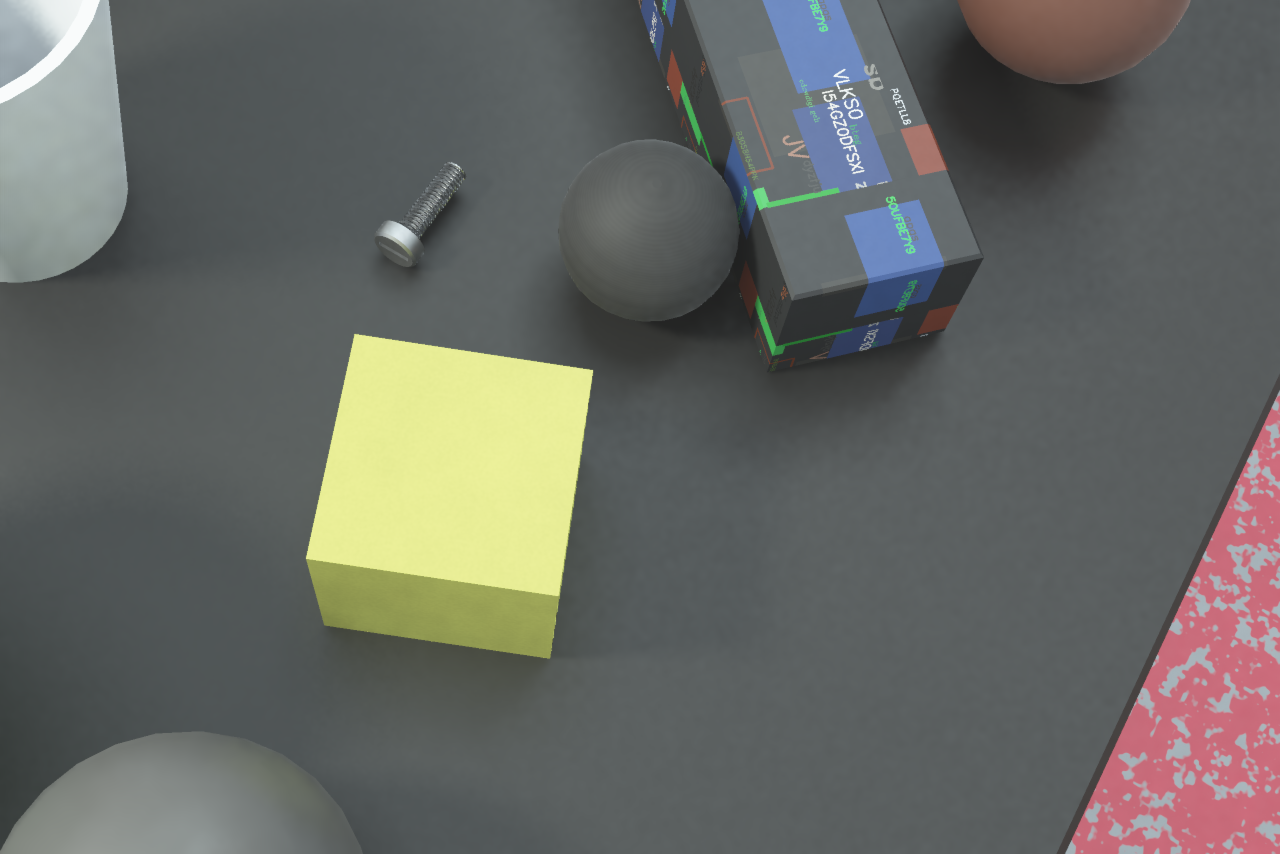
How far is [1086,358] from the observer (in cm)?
40.6

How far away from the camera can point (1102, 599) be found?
1.254 feet

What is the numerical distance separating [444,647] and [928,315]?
13.0 cm

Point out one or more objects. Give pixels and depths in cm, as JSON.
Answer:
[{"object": "bolt", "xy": [418, 218], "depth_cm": 39.6}, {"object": "ball", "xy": [648, 230], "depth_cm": 36.6}]

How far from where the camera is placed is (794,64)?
1.270 feet

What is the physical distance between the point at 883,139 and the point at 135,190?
170mm

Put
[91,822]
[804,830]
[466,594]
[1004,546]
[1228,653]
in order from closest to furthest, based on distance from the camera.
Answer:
[91,822]
[466,594]
[804,830]
[1004,546]
[1228,653]

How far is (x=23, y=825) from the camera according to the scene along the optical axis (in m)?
0.294

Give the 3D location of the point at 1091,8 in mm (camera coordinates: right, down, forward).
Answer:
(101, -94, 392)

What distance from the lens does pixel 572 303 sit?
400 millimetres

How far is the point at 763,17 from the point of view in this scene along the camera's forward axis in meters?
0.391

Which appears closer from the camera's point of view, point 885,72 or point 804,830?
point 804,830

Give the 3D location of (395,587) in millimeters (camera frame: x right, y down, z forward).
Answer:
(-47, 31, 336)

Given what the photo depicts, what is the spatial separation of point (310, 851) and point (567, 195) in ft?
0.506

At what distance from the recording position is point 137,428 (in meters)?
0.379

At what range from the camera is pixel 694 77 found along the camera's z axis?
39.9 cm

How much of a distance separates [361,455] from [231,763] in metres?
0.066

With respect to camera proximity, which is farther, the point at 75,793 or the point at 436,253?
the point at 436,253
